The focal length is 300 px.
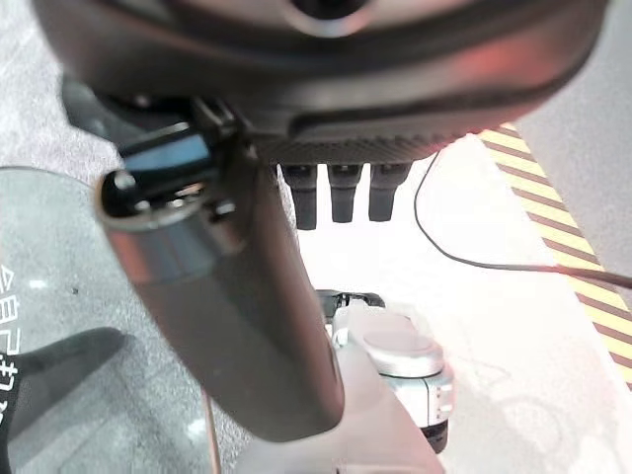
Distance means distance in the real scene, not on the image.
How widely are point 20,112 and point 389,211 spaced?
3.786 feet

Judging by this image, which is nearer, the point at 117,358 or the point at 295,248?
the point at 295,248

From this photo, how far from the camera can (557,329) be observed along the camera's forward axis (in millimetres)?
643

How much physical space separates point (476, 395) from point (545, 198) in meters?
0.48

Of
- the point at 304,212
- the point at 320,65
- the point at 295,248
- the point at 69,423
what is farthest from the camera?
the point at 69,423

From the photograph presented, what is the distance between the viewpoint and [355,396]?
162 millimetres

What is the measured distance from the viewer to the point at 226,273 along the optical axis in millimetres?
61

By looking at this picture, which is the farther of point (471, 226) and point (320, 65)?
point (471, 226)

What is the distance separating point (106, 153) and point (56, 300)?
0.39 m

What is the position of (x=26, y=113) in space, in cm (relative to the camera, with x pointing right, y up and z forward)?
(-80.7, 37.4, 82.0)

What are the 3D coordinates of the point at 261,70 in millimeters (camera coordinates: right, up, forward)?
(-9, 29, 48)

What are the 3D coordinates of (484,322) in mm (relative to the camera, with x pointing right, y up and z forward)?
(366, -163, 647)

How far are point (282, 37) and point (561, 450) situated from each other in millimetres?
864

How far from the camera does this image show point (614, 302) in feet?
2.14

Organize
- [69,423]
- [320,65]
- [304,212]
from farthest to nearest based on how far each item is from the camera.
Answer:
[69,423], [304,212], [320,65]

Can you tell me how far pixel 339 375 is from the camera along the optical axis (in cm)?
10.2

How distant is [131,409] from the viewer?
2.079ft

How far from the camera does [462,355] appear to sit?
63.2 cm

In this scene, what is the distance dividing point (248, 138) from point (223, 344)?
1.79 inches

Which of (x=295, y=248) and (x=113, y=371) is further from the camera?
(x=113, y=371)

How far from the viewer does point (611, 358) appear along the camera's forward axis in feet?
2.06

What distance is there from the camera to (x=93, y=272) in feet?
2.36

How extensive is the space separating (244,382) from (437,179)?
2.462 feet
